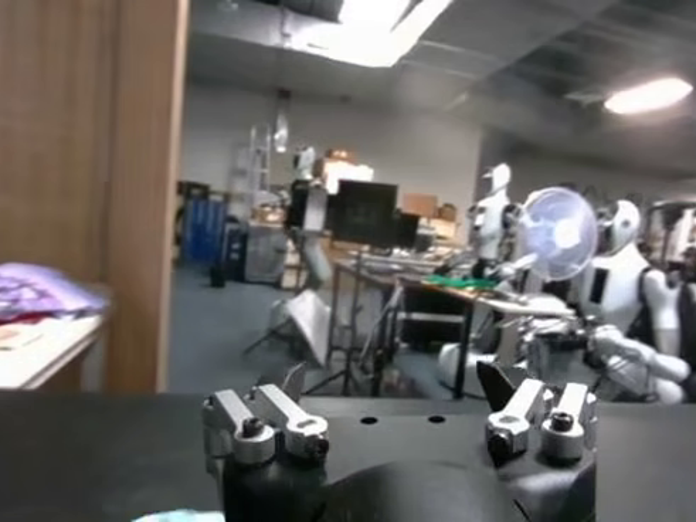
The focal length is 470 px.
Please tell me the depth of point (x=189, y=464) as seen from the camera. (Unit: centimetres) Close to 46.0 centimetres.
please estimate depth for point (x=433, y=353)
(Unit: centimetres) Estimated at 379.9 centimetres.
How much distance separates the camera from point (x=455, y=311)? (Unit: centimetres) Roughly 409.2 centimetres.
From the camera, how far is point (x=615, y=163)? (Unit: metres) Maybe 6.270 metres.
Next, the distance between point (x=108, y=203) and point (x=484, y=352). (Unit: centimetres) Just about 244.0 centimetres.
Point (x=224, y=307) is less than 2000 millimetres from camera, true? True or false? False
